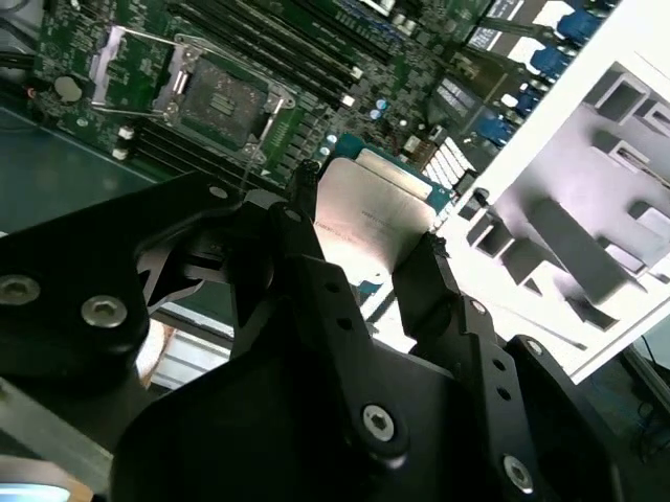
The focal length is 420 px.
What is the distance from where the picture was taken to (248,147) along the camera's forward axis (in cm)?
35.6

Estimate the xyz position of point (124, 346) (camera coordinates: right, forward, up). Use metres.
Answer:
(-0.031, 0.061, -0.014)

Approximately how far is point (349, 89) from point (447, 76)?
0.075 meters

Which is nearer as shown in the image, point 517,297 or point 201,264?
point 201,264

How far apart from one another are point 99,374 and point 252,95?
31.2cm

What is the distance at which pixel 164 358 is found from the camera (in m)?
0.531

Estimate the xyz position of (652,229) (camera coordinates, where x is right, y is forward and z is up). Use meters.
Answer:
(0.313, 0.402, 0.019)

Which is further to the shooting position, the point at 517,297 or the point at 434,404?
the point at 517,297

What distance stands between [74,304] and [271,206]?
57 mm

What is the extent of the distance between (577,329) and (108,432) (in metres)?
0.549

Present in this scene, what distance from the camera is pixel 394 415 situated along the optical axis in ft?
0.212

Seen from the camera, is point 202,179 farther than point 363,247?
No

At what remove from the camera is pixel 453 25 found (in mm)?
308

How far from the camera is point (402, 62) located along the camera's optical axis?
1.064 feet

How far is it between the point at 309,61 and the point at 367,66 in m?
0.046

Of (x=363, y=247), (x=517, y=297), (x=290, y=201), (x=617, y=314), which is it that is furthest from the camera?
(x=517, y=297)

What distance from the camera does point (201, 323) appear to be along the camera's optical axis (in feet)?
0.892

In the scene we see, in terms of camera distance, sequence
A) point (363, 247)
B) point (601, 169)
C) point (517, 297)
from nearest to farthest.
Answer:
point (363, 247) < point (601, 169) < point (517, 297)

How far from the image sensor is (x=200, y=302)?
280mm

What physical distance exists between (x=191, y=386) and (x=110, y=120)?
0.357 metres

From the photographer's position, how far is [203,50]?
31.9 centimetres

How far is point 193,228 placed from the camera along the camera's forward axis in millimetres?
95

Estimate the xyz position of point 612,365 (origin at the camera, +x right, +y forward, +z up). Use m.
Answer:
(1.140, 1.674, -0.476)
